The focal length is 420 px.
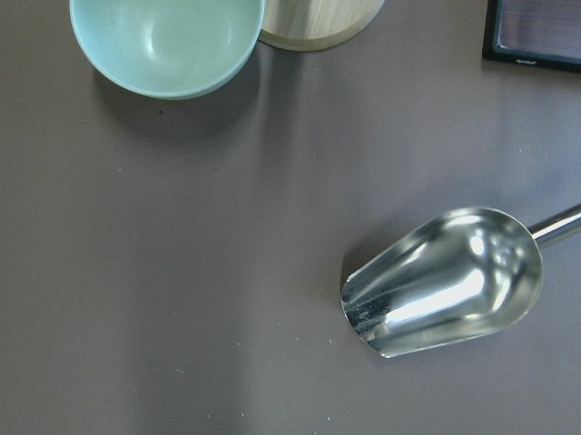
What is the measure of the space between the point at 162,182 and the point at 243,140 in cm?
7.5

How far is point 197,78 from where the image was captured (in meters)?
0.332

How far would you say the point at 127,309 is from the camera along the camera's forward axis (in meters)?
0.340

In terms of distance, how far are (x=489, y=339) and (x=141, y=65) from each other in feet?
1.174

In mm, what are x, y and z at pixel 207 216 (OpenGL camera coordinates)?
(-69, 0, -344)

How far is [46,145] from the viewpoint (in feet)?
1.120

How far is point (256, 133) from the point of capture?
0.347 metres

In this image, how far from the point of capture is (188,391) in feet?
1.114

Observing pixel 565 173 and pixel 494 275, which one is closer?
pixel 494 275

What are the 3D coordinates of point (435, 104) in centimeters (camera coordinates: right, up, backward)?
(12.0, 9.4, -35.2)

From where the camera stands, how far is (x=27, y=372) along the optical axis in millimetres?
336

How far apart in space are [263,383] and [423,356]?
0.436 ft

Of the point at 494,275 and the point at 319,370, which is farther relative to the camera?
the point at 319,370

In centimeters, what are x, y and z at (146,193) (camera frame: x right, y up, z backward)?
(-11.8, 1.9, -34.3)

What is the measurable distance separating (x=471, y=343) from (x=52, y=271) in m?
0.348

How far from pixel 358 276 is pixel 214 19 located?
0.234 metres

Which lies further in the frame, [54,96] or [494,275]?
[54,96]

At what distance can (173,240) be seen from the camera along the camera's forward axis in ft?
1.123

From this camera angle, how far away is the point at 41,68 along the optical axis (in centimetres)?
34.3

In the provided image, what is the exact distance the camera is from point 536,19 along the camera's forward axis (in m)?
0.350

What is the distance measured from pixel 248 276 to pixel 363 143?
14.6 cm
